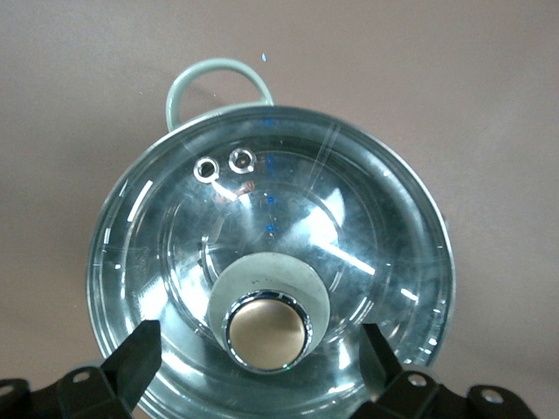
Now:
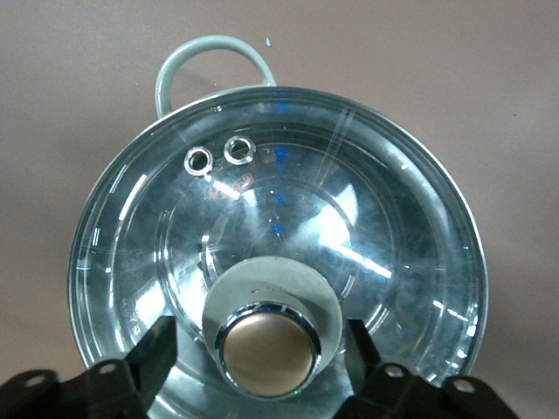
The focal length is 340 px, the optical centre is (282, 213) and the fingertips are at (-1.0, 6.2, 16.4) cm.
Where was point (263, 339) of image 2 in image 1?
[263, 321]
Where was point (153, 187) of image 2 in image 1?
[163, 191]
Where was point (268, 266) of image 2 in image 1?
[267, 261]
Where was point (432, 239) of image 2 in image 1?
[408, 238]
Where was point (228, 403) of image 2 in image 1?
[227, 387]
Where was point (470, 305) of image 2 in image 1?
[440, 298]
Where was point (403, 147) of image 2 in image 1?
[383, 158]
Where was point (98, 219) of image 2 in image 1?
[112, 221]
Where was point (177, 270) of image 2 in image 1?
[179, 266]
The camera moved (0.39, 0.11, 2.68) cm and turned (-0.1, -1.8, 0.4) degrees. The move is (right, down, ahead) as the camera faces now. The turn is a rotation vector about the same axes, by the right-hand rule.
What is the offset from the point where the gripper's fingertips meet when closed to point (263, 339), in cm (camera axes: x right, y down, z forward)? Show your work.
Same point in image 1: (263, 321)
Lens distortion: small
With the camera's turn undone = (263, 321) rotated by (0.1, 1.8, -0.4) degrees = (274, 320)
Disparity in y = 320 - 339 = -19 px
Pixels from centre = 320 - 213 = 107 px
Depth = (focal length * move down - pixels from centre * move ahead) / disparity = (340 * 0.11 - 107 * 2.68) / (-19) = (37.4 - 286.76) / (-19) = -249.36 / (-19) = 13.1 cm
Right of the camera = (x - centre x) * depth / focal length = (263 - 282) * 13.1 / 340 = -0.7 cm
Down from the camera = (y - centre y) * depth / focal length = (339 - 213) * 13.1 / 340 = 4.9 cm
Offset = (right, down, depth) - fingertips = (-0.7, 4.9, 13.1) - (-1.0, 6.2, 16.4) = (0.3, -1.3, -3.3) cm
Is that point where the fingertips would close? maybe
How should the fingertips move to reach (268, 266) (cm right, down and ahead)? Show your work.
Same point in image 1: (267, 261)
Lens distortion: small
With the camera's turn undone = (267, 261) rotated by (0.1, 1.8, -0.4) degrees = (278, 260)
Disparity in x = 278 - 268 = 10 px
Pixels from centre = 278 - 282 = -4 px
Depth = (focal length * move right - pixels from centre * move ahead) / disparity = (340 * 0.39 - (-4) * 2.68) / 10 = (132.6 - (-10.72)) / 10 = 143.32 / 10 = 14.3 cm
Right of the camera = (x - centre x) * depth / focal length = (268 - 282) * 14.3 / 340 = -0.6 cm
Down from the camera = (y - centre y) * depth / focal length = (266 - 213) * 14.3 / 340 = 2.2 cm
Offset = (right, down, depth) - fingertips = (-0.6, 2.2, 14.3) - (-1.0, 6.2, 16.4) = (0.4, -4.0, -2.1) cm
Is that point where the fingertips would close? no
